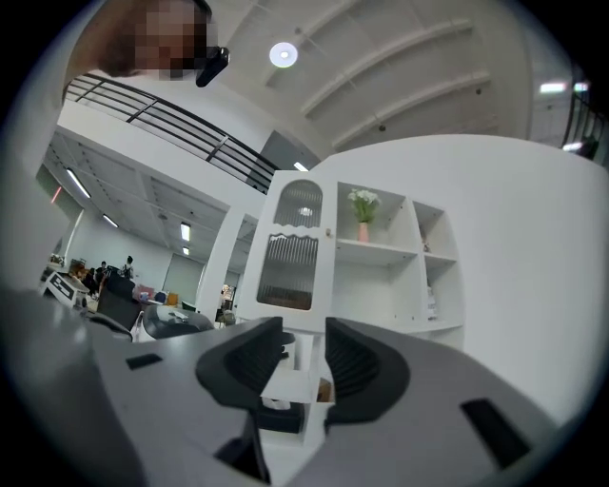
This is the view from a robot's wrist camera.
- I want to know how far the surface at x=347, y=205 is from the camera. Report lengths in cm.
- 79.9 cm.
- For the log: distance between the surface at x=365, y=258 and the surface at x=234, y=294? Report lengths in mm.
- Just about 7200 mm.
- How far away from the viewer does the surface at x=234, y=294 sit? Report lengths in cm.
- The depth is 636.5 cm.
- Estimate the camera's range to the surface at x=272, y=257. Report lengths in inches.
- It's 19.3 in away.
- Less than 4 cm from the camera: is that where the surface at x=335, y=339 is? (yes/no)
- No.
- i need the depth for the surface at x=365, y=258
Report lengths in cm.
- Somewhere near 66.1 cm.
